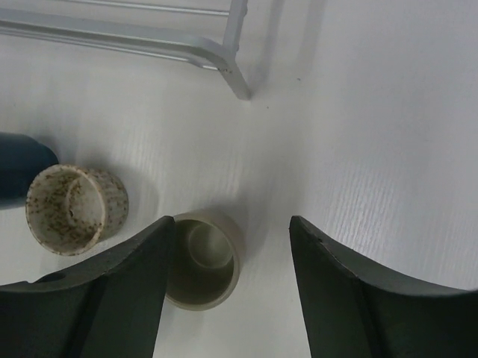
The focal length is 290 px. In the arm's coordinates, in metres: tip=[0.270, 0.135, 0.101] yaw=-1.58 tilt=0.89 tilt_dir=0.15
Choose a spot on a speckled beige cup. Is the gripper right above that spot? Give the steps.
Speckled beige cup: at (77, 205)
Going straight down, the gripper lands at: (253, 206)
Gap right in the picture ~ -0.159 m
Gap up in the picture ~ -0.002 m
Picture right, in the arm's axes = (cos(yaw), sin(yaw)) = (cos(-1.58), sin(-1.58)) = (-0.009, -1.000)
Picture up, in the arm's axes = (-sin(yaw), cos(yaw)) = (1.000, -0.009)
Move = gap right * picture right + gap up * picture up = -0.159 * (-0.009, -1.000) + (-0.002) * (1.000, -0.009) = (-0.001, 0.159) m
Goal = tip + move = (0.270, 0.135) + (-0.001, 0.159) = (0.269, 0.294) m
Distance to move = sqrt((-0.001)**2 + 0.159**2) = 0.159 m
Lined up (within 0.02 m)? 0.159 >= 0.02, so no
